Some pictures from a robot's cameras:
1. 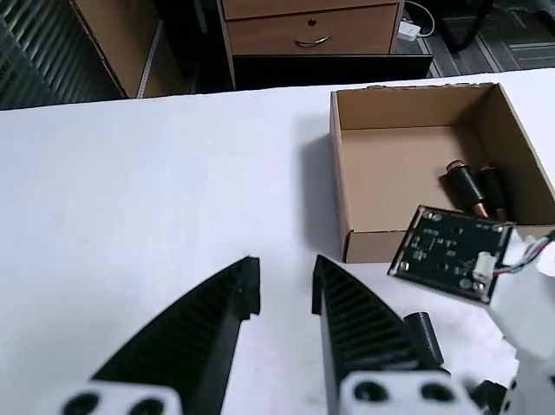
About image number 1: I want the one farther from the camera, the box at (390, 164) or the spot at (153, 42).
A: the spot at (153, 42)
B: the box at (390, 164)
A
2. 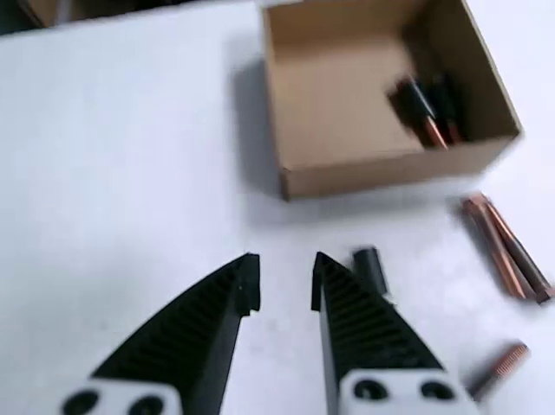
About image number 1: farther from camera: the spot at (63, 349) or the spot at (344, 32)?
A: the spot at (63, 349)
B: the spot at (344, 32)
B
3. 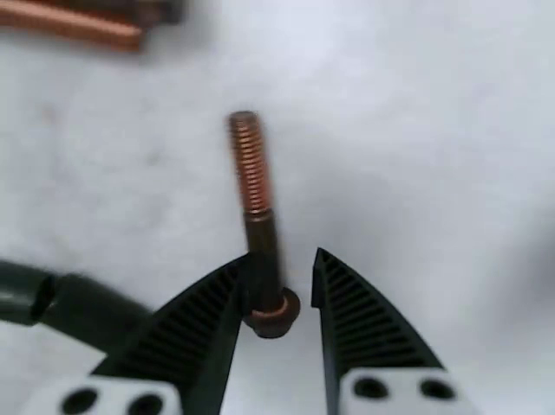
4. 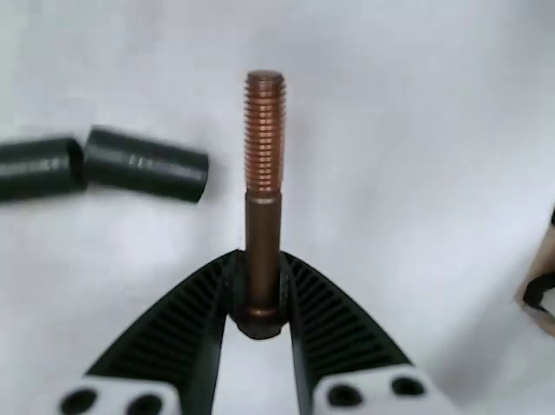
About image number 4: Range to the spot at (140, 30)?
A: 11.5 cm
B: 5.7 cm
A
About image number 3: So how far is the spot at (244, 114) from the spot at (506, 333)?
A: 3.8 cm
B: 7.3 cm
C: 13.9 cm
C
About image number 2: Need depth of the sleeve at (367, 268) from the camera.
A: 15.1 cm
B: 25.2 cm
B
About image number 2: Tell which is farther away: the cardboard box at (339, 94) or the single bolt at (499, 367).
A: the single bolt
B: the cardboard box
B
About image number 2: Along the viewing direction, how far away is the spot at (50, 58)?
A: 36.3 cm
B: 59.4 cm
A
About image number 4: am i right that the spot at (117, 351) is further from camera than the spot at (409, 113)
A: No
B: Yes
A
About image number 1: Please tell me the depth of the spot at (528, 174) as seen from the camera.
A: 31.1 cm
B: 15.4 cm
A
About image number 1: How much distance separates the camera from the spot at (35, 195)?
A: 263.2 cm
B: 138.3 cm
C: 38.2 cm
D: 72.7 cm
C
